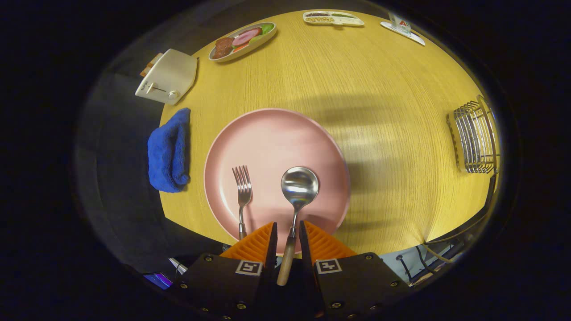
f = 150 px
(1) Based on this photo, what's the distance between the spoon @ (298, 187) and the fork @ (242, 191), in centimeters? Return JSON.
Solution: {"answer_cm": 8.0}
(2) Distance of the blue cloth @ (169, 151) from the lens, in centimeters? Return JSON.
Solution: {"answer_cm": 20.9}
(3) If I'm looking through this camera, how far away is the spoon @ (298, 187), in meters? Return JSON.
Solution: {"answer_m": 0.165}
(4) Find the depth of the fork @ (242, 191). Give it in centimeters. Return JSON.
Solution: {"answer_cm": 19.2}
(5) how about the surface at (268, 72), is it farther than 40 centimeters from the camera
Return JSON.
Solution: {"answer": false}
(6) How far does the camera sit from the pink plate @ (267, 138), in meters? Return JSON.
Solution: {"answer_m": 0.182}
